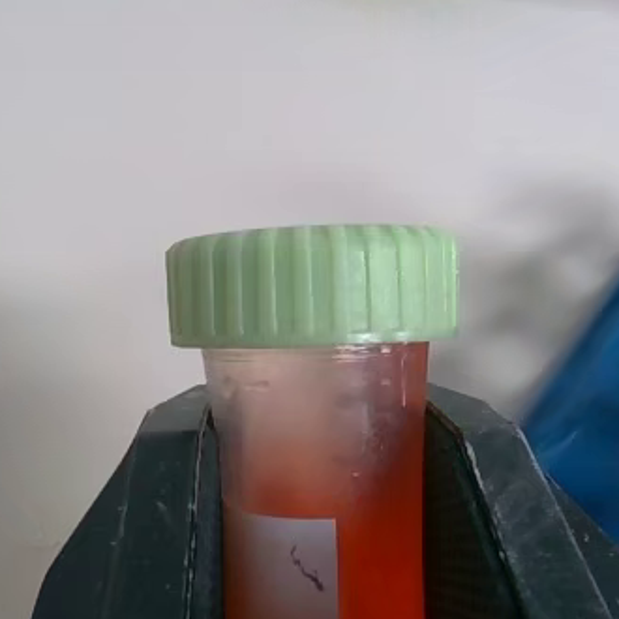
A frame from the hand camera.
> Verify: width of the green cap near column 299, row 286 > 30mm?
No.
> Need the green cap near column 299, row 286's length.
Around 32mm.
